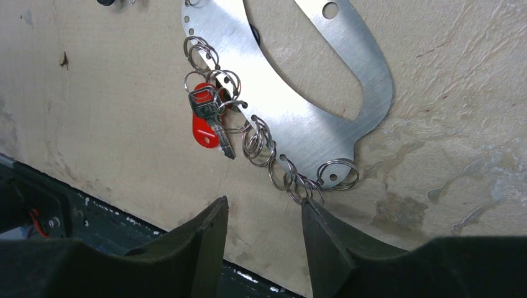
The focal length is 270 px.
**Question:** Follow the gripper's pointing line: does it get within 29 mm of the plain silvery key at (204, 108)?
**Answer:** no

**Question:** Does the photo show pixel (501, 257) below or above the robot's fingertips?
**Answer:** below

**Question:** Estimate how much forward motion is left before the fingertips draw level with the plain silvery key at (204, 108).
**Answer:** 62 mm

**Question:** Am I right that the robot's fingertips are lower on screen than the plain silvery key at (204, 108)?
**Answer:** yes

